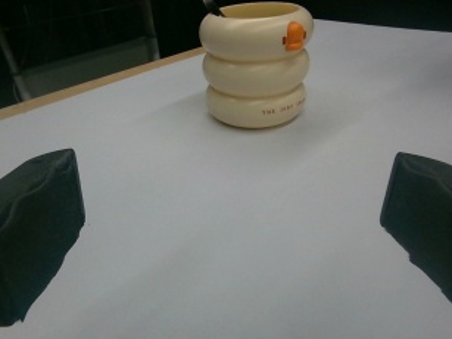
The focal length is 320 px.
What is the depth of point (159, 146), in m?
0.30
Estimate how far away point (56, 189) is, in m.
0.08
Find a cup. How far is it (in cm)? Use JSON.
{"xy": [253, 40], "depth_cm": 25.9}
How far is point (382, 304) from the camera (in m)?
0.16
